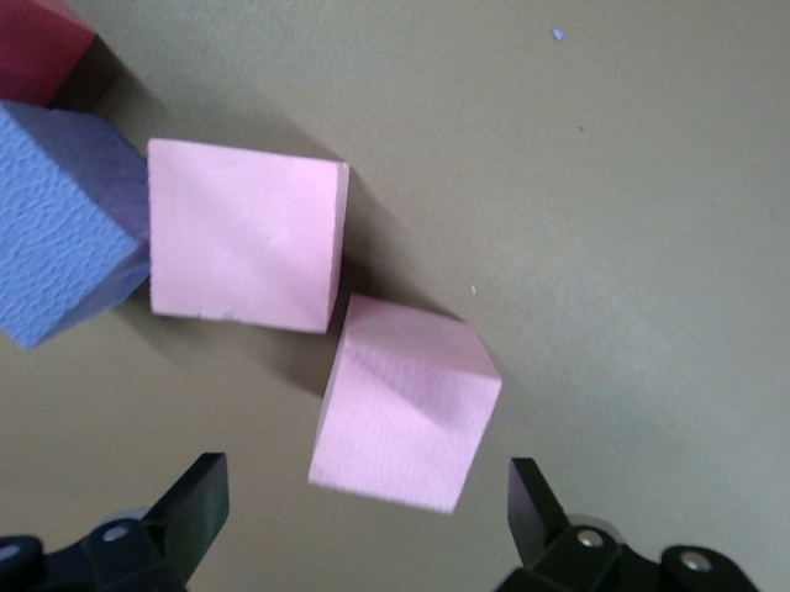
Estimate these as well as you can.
- the blue block at (62, 222) lateral offset from jaws: Left: 0.101 m.
- up/down move to align with the blue block at (62, 222) (tool frame): Up: 0.089 m.
- lens-to-blue block at (62, 222) distance: 0.156 m.
